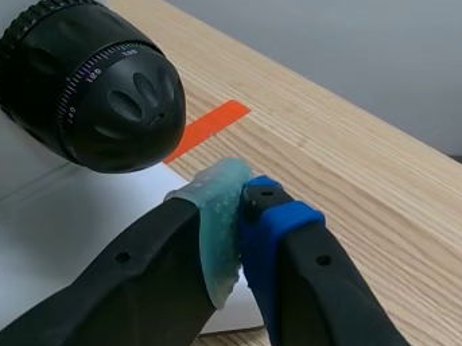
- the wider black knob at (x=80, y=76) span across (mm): 70
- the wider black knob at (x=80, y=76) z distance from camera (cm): 17.3
